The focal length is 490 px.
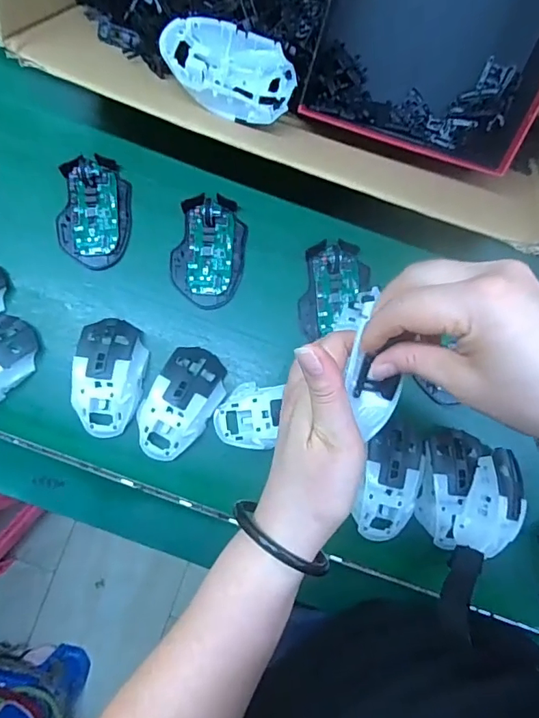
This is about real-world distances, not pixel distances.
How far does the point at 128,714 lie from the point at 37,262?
1.369ft

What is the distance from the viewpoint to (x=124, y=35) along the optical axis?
0.46m

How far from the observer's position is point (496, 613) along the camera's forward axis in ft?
1.63

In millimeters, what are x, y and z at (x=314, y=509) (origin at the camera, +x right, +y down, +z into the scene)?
(23, 77, 250)

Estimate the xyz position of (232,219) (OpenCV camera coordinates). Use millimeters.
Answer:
(-39, -147, 518)

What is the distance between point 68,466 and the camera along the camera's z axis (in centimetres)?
49.4

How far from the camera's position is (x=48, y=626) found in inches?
47.63

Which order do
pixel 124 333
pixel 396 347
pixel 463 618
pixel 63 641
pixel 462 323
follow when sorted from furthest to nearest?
1. pixel 63 641
2. pixel 124 333
3. pixel 463 618
4. pixel 396 347
5. pixel 462 323

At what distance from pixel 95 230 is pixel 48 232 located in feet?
0.16

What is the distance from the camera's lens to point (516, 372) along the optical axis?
0.690 ft

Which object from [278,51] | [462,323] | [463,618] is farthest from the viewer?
[278,51]

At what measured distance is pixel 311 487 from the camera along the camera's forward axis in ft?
0.82

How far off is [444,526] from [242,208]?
0.38 m

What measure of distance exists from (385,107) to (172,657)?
1.599 ft

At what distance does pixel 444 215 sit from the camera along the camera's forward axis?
16.86 inches

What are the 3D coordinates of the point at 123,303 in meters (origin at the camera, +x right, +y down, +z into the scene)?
(-0.152, -0.058, 0.511)

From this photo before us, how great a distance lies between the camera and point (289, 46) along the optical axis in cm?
45.1

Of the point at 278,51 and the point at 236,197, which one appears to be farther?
the point at 236,197

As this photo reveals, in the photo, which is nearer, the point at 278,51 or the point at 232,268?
the point at 278,51

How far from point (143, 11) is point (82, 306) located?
0.28m

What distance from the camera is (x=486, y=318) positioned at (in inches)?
8.09

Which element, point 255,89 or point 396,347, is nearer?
point 396,347
